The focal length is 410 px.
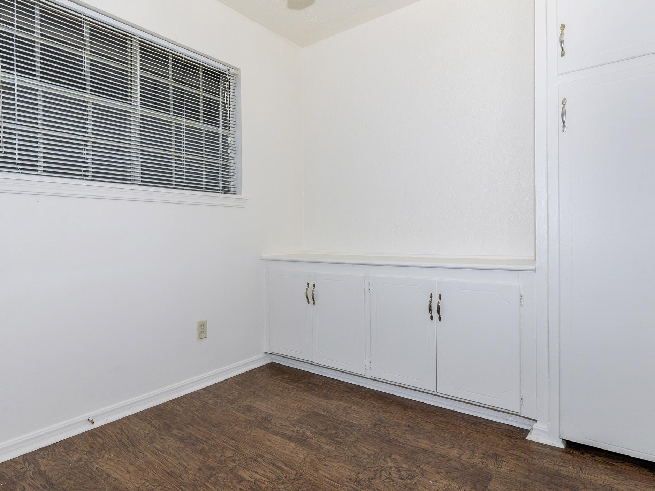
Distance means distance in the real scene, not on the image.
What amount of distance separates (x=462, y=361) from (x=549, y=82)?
1431 millimetres

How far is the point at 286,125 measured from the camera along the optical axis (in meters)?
3.33

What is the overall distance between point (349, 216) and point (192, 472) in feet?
6.82

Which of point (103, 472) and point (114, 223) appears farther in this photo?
point (114, 223)

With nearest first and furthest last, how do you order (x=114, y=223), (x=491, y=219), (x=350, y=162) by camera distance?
1. (x=114, y=223)
2. (x=491, y=219)
3. (x=350, y=162)

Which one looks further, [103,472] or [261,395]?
[261,395]

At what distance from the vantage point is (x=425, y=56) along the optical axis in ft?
9.21

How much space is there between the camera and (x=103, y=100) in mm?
2177

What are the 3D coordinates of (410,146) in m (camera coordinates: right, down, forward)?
(0.59, -0.70, 2.89)

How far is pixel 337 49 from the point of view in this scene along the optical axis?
3.25m

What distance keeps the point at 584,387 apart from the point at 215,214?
2.25 meters

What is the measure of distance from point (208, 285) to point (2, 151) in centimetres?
131

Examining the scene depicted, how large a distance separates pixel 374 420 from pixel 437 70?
88.7 inches

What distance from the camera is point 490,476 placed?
1.64m

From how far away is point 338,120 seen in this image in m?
3.26

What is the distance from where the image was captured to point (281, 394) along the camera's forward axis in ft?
8.21

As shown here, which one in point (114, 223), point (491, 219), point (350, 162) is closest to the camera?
point (114, 223)

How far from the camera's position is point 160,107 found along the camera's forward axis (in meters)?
2.47

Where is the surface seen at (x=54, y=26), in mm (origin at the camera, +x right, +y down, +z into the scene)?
(-1362, -1091, 1977)

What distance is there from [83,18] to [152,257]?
131 centimetres

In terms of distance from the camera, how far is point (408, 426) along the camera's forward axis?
2091 millimetres

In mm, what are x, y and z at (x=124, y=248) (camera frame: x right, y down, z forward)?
(-1130, 17, 2219)
